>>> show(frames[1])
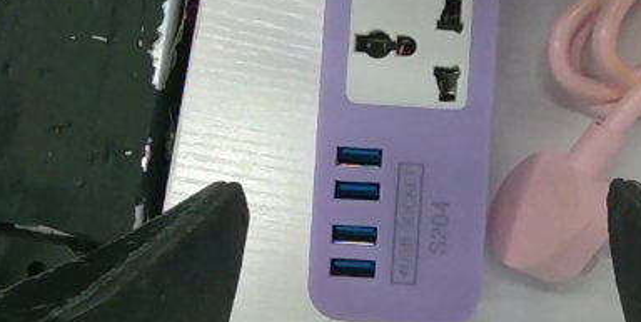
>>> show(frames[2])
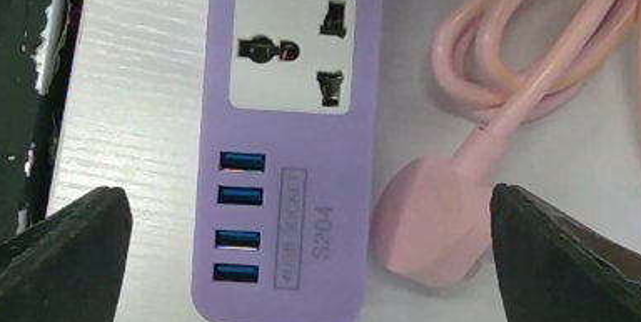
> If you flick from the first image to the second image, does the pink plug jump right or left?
Left.
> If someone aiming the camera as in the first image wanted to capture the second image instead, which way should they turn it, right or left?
Right.
